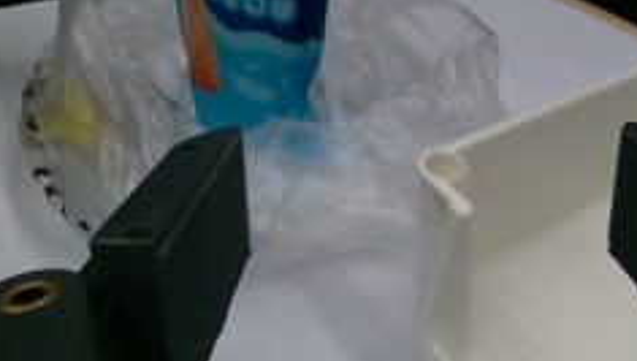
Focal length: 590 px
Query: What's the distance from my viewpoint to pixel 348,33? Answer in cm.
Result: Around 37.3cm.
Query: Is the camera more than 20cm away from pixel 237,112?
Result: Yep.
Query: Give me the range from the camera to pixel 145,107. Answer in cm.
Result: Around 27.6cm.
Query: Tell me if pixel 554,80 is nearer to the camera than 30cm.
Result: Nope.
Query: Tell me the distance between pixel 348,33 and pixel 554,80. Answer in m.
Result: Around 0.169m.
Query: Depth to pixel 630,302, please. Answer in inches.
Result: Around 10.7in.
